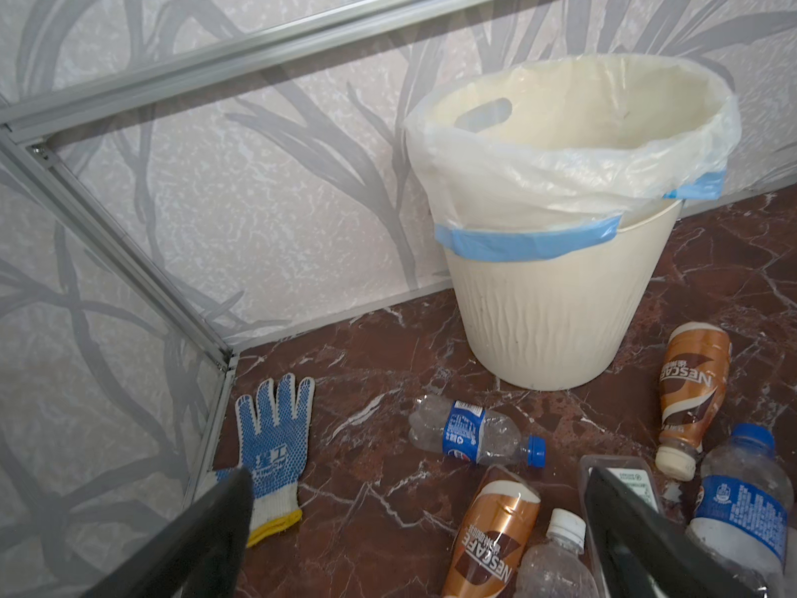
Input: Ranking the white-capped bottle @ column 554, row 574 and the blue-dotted glove @ column 272, row 424 by distance from the camera, which comes out farther?
Output: The blue-dotted glove.
Input: How wide does the hand have to open to take the blue-labelled bottle @ column 455, row 428?
Output: 58 mm.
Input: Longest side of the blue-labelled bottle @ column 455, row 428 — how long?
Output: 156 mm.
